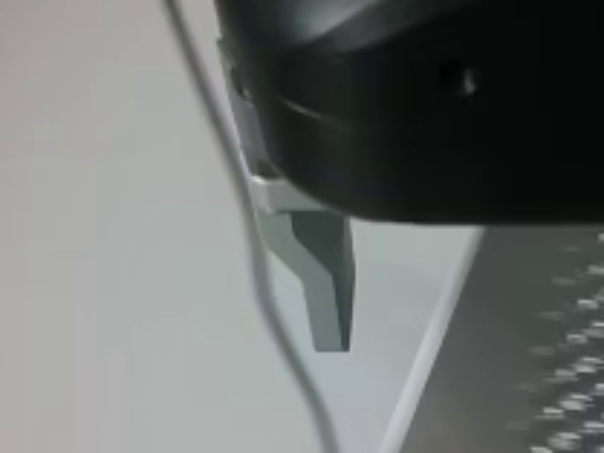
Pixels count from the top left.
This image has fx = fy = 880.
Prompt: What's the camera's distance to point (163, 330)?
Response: Approximately 429 mm.

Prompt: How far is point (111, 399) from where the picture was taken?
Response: Maybe 412 mm.

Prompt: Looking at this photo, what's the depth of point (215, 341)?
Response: Point (215, 341) sits about 423 mm away.

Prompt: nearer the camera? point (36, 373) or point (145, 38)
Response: The nearer one is point (36, 373).

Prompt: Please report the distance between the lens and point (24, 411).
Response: 413 mm.

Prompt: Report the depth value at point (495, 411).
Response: 390 mm.

